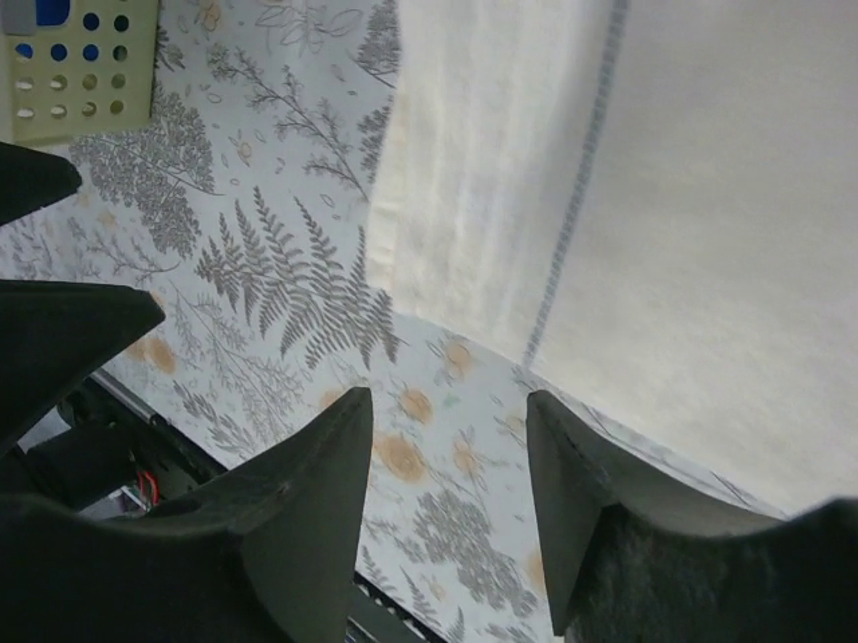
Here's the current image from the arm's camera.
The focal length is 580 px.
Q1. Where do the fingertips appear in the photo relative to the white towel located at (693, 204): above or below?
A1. below

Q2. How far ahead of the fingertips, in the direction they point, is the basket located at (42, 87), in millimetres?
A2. 178

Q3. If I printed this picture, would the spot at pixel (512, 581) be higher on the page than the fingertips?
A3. no

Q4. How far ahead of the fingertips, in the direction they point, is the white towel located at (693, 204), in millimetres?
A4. 80

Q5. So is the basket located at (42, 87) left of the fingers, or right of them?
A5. left

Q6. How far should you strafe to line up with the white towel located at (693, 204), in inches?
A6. 3.3 right

